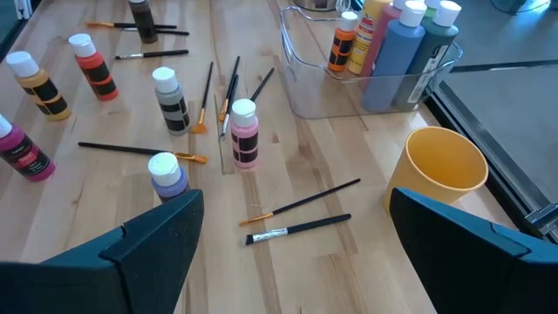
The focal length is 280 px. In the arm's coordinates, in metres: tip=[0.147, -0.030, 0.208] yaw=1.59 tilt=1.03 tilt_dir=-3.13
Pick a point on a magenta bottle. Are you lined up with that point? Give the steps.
Magenta bottle: at (22, 153)
Where the gripper would land if lowered straight down: (283, 311)
Offset right in the picture: about -0.300 m
Offset up in the picture: about 0.148 m
Picture right, in the arm's axes = (cos(yaw), sin(yaw)) = (cos(1.59), sin(1.59)) = (-0.019, 1.000)
Picture up, in the arm's axes = (-sin(yaw), cos(yaw)) = (-1.000, -0.019)
Move = offset right * picture right + offset up * picture up = -0.300 * (-0.019, 1.000) + 0.148 * (-1.000, -0.019) = (-0.142, -0.303) m
New position = tip + move = (0.147, -0.030) + (-0.142, -0.303) = (0.005, -0.333) m
Distance to move = sqrt((-0.142)^2 + (-0.303)^2) = 0.335 m
Lined up (within 0.02 m)? 0.335 >= 0.02, so no
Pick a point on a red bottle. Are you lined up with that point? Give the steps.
Red bottle: at (90, 59)
Where the gripper would land if lowered straight down: (283, 311)
Offset right in the picture: about -0.274 m
Offset up in the picture: about 0.300 m
Picture right, in the arm's axes = (cos(yaw), sin(yaw)) = (cos(1.59), sin(1.59)) = (-0.019, 1.000)
Picture up, in the arm's axes = (-sin(yaw), cos(yaw)) = (-1.000, -0.019)
Move = offset right * picture right + offset up * picture up = -0.274 * (-0.019, 1.000) + 0.300 * (-1.000, -0.019) = (-0.295, -0.280) m
New position = tip + move = (0.147, -0.030) + (-0.295, -0.280) = (-0.148, -0.310) m
Distance to move = sqrt((-0.295)^2 + (-0.280)^2) = 0.407 m
Lined up (within 0.02 m)? 0.407 >= 0.02, so no
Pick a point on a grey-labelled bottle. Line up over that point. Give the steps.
Grey-labelled bottle: at (169, 94)
Where the gripper would land if lowered straight down: (283, 311)
Offset right in the picture: about -0.146 m
Offset up in the picture: about 0.231 m
Picture right, in the arm's axes = (cos(yaw), sin(yaw)) = (cos(1.59), sin(1.59)) = (-0.019, 1.000)
Picture up, in the arm's axes = (-sin(yaw), cos(yaw)) = (-1.000, -0.019)
Move = offset right * picture right + offset up * picture up = -0.146 * (-0.019, 1.000) + 0.231 * (-1.000, -0.019) = (-0.228, -0.150) m
New position = tip + move = (0.147, -0.030) + (-0.228, -0.150) = (-0.081, -0.180) m
Distance to move = sqrt((-0.228)^2 + (-0.150)^2) = 0.273 m
Lined up before moving (within 0.02 m)? 0.273 >= 0.02, so no
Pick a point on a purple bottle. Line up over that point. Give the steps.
Purple bottle: at (169, 181)
Where the gripper would land if lowered straight down: (283, 311)
Offset right in the picture: about -0.110 m
Offset up in the picture: about 0.094 m
Picture right, in the arm's axes = (cos(yaw), sin(yaw)) = (cos(1.59), sin(1.59)) = (-0.019, 1.000)
Picture up, in the arm's axes = (-sin(yaw), cos(yaw)) = (-1.000, -0.019)
Move = offset right * picture right + offset up * picture up = -0.110 * (-0.019, 1.000) + 0.094 * (-1.000, -0.019) = (-0.092, -0.112) m
New position = tip + move = (0.147, -0.030) + (-0.092, -0.112) = (0.055, -0.142) m
Distance to move = sqrt((-0.092)^2 + (-0.112)^2) = 0.145 m
Lined up before moving (within 0.02 m)? 0.145 >= 0.02, so no
